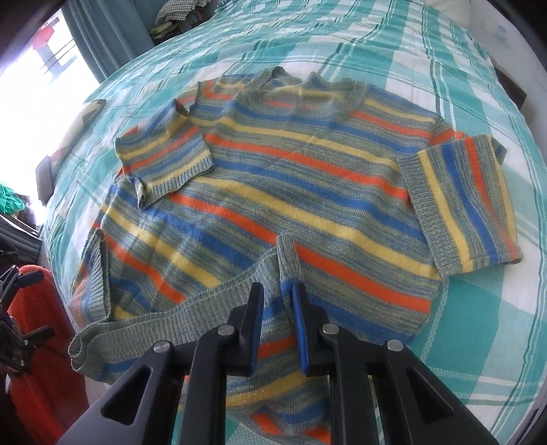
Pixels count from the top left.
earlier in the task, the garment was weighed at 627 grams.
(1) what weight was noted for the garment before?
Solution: it was noted as 627 grams.
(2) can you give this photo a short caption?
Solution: gripper reaching toward a colorful knit top
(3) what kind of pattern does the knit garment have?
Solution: blue, orange, yellow and grey stripes
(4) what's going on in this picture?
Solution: a multicolored knit garment is spread out and partly folded on a patterned sheet, with dark gripper fingers in front of it.
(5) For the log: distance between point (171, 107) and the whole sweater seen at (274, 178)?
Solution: 16.9 cm
